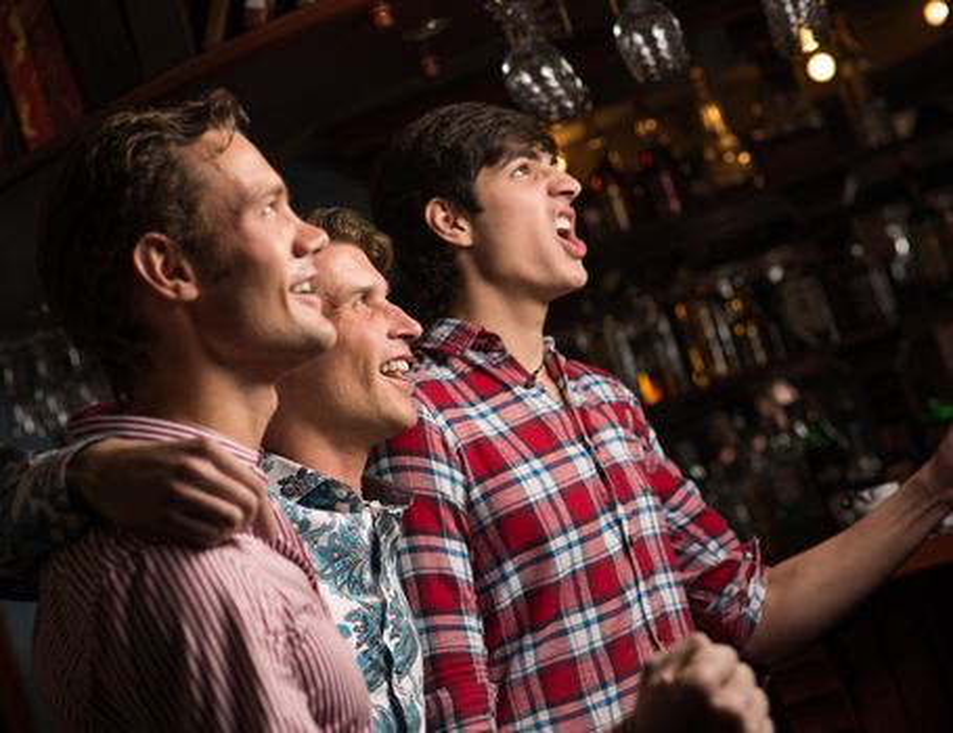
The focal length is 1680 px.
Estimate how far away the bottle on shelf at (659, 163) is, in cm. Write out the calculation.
Opposite edges: (642, 96), (662, 214)
Real size ≈ 31.0 cm
Apparent size = √((662 - 642)² + (214 - 96)²) = 120 px
Depth = focal length · real size / apparent size = 1680 · 31.0 / 120 = 434.0 cm
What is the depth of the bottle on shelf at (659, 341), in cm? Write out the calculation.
Opposite edges: (633, 291), (669, 396)
Real size ≈ 28.4 cm
Apparent size = √((669 - 633)² + (396 - 291)²) = 111 px
Depth = focal length · real size / apparent size = 1680 · 28.4 / 111 = 429.8 cm
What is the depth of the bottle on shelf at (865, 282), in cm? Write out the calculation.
Opposite edges: (843, 229), (870, 329)
Real size ≈ 25.5 cm
Apparent size = √((870 - 843)² + (329 - 229)²) = 104 px
Depth = focal length · real size / apparent size = 1680 · 25.5 / 104 = 411.9 cm
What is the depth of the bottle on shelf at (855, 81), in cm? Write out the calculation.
Opposite edges: (834, 15), (887, 143)
Real size ≈ 35.3 cm
Apparent size = √((887 - 834)² + (143 - 15)²) = 139 px
Depth = focal length · real size / apparent size = 1680 · 35.3 / 139 = 426.6 cm
